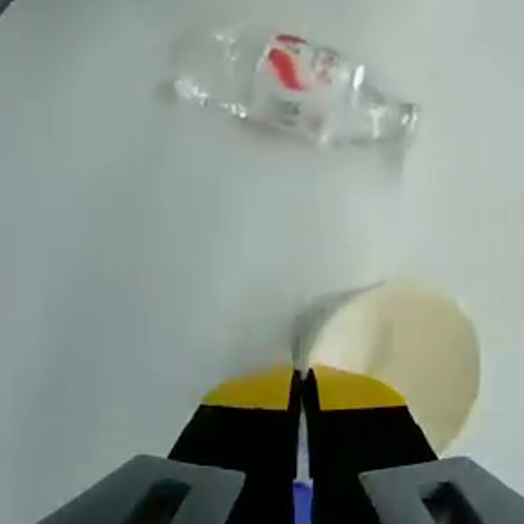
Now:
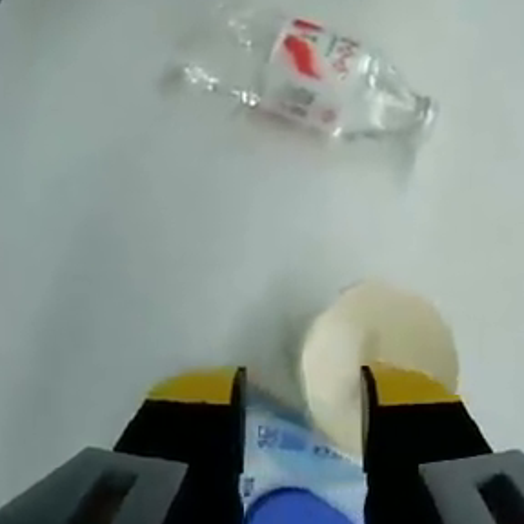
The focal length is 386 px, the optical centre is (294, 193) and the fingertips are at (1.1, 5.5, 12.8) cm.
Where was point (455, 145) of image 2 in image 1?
[448, 145]
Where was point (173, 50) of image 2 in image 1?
[166, 64]
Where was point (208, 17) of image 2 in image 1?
[198, 29]
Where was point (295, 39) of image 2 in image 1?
[279, 52]
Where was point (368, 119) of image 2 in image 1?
[356, 125]
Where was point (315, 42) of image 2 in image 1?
[298, 55]
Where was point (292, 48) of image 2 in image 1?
[276, 61]
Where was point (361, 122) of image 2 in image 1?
[348, 129]
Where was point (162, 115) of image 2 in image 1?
[159, 127]
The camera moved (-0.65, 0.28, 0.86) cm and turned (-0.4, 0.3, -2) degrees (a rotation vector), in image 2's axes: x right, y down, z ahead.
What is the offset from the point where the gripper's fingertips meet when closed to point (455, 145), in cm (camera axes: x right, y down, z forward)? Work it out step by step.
Match in image 1: (448, 145)
Lens distortion: too large to triangulate
Depth by eye ≈ 27.0 cm
Right of the camera ≈ 12.1 cm
Down from the camera ≈ -3.6 cm
Offset = (right, down, depth) − fingertips = (12.1, -3.6, 27.0) − (1.1, 5.5, 12.8) = (11.0, -9.1, 14.2) cm
Between the fingers? no
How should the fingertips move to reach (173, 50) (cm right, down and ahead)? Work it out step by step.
Match in image 1: (166, 64)
Lens distortion: too large to triangulate
Depth by eye ≈ 25.9 cm
Right of the camera ≈ -8.8 cm
Down from the camera ≈ -10.5 cm
Offset = (right, down, depth) − fingertips = (-8.8, -10.5, 25.9) − (1.1, 5.5, 12.8) = (-9.9, -16.0, 13.1) cm
Between the fingers? no
